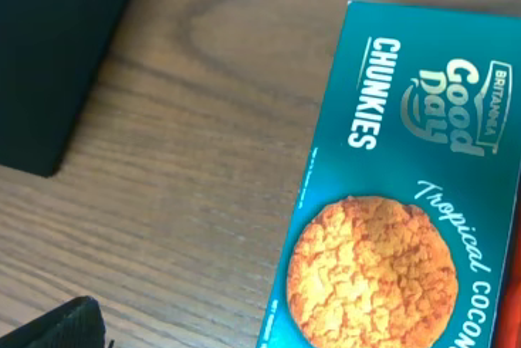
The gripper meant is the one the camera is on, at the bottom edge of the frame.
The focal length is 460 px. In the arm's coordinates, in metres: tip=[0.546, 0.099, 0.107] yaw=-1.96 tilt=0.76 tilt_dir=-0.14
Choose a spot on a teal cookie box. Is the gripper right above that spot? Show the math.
Teal cookie box: pixel (420, 129)
Going straight down, the gripper lands at: (367, 320)
Error right in the image ≈ 0.022 m
Error up in the image ≈ 0.068 m
Image right, in the arm's axes = (cos(yaw), sin(yaw)) = (cos(-1.96), sin(-1.96)) = (-0.379, -0.925)
Image up, in the arm's axes = (-sin(yaw), cos(yaw)) = (0.925, -0.379)
Move = error right × image right + error up × image up = 0.022 × (-0.379, -0.925) + 0.068 × (0.925, -0.379) = (0.055, -0.046) m
Goal = tip + move = (0.546, 0.099) + (0.055, -0.046) = (0.601, 0.053) m
Length of the move = √(0.055² + (-0.046)²) = 0.072 m
Lined up (within 0.02 m)? 0.072 ≥ 0.02, so no
